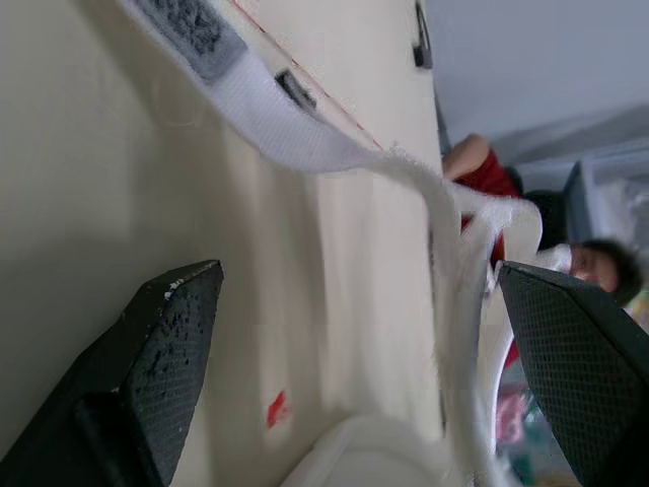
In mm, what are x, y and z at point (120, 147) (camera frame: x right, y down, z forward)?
(-44, -21, 85)

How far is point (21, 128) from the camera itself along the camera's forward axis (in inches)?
2.68

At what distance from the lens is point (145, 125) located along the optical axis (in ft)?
0.298

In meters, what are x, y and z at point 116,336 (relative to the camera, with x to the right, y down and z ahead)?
(-0.033, 0.015, 0.063)

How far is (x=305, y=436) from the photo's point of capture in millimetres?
139

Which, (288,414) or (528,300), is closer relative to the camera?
(528,300)

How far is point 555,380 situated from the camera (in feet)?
0.253

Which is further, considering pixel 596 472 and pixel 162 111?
pixel 162 111

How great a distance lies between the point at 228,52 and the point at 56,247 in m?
0.055

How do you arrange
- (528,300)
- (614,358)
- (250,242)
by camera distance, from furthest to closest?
(250,242)
(528,300)
(614,358)

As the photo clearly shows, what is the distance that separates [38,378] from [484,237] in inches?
3.73

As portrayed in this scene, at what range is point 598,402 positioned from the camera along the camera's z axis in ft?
0.213

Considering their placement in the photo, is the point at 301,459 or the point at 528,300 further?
the point at 301,459

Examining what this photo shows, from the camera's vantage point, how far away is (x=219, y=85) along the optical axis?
0.309 feet

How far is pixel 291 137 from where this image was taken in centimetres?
10.1

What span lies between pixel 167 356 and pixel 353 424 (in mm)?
116

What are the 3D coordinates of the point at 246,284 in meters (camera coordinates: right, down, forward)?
(-0.023, 0.012, 0.120)

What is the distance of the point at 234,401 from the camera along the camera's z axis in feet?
0.354

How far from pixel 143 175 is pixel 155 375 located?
4.7 centimetres

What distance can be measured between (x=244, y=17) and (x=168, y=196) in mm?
79

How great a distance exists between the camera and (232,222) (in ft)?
0.380

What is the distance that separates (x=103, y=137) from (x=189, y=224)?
1.09 inches

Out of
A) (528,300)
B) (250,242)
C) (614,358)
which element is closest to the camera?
(614,358)
